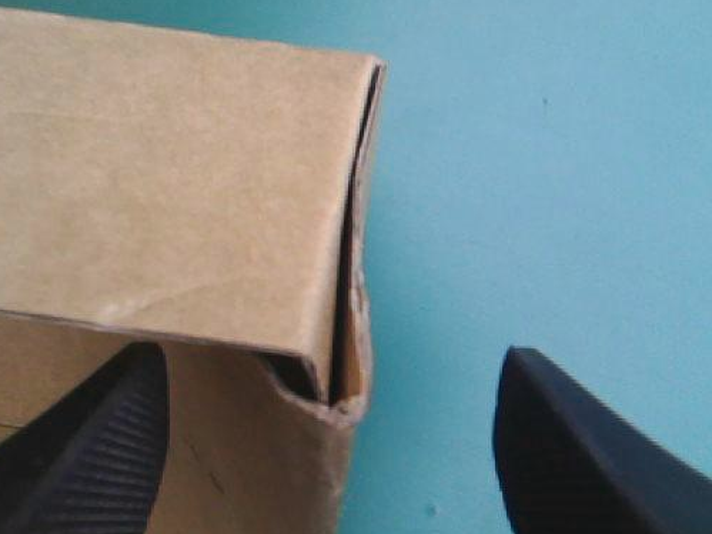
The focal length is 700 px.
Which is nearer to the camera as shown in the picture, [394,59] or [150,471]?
[150,471]

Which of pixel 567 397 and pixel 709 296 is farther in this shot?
pixel 709 296

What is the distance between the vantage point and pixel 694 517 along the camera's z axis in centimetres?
7.6

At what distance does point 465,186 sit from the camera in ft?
0.967

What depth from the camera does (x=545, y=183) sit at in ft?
0.966

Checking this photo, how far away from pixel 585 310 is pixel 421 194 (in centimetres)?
8.0

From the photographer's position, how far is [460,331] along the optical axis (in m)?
0.294

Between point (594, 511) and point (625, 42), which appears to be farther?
point (625, 42)

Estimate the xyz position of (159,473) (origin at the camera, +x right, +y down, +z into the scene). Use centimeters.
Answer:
(-3.3, 3.4, 11.9)

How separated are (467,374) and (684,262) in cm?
9.8

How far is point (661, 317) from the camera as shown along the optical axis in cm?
29.3

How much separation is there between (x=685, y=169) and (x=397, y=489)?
0.572 feet

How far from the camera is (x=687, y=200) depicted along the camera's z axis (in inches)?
11.56

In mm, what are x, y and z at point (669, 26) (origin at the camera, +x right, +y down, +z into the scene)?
(130, -100, 295)

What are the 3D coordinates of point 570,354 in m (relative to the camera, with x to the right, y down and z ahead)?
(0.086, 0.035, 0.293)

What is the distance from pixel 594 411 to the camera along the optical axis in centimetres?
10.0

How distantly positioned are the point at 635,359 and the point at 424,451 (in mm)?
92

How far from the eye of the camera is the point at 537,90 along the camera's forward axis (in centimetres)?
29.5

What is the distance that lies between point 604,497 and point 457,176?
220 mm

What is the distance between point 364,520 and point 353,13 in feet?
0.687

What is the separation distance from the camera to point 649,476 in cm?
8.5
